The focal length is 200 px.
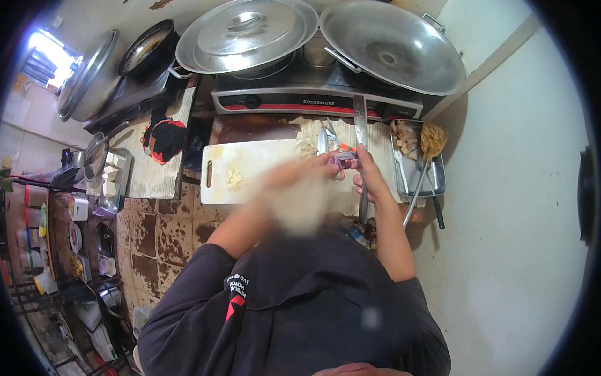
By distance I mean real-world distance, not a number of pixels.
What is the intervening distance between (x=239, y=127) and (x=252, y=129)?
0.051 m

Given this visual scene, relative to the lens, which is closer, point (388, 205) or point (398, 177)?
point (388, 205)

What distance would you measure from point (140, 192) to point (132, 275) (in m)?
1.719

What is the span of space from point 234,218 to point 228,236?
0.039 meters

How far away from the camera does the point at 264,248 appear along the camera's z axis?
0.924 ft

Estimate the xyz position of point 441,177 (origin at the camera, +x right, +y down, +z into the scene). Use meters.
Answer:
(0.492, -0.040, 0.558)

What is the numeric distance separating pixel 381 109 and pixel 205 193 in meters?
0.638

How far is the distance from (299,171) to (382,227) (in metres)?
0.203

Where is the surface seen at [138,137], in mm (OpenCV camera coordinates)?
(-646, -211, 571)

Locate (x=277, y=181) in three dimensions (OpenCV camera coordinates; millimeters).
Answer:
(-44, -13, 375)

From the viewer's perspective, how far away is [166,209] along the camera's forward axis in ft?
4.540

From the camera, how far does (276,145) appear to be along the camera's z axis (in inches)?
23.62

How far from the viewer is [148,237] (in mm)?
1382

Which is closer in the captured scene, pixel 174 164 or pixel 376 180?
pixel 376 180

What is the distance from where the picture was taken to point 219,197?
0.589 metres

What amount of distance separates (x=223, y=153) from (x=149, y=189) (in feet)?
1.012

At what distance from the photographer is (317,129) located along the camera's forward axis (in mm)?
610

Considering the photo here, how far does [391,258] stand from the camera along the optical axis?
348mm

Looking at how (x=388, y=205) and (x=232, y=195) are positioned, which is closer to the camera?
(x=388, y=205)

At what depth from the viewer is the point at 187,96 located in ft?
1.910

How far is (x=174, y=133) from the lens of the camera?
1.797 ft
